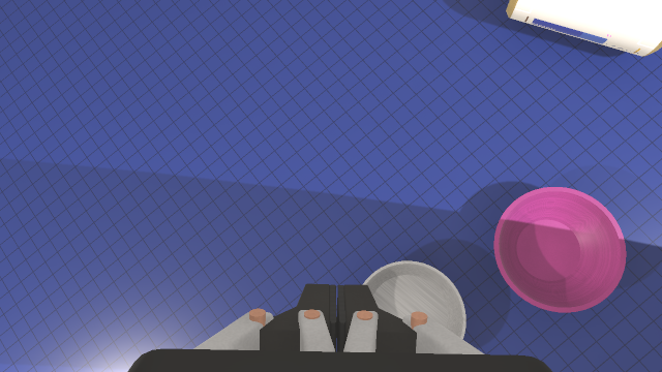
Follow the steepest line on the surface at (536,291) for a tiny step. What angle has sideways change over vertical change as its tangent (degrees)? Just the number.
37
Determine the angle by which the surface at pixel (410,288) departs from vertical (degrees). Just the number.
90
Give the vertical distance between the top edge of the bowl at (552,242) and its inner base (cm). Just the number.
2.3
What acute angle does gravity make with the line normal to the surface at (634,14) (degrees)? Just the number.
53
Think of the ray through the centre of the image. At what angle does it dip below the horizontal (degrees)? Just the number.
77
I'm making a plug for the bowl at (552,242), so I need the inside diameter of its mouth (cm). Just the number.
8.1
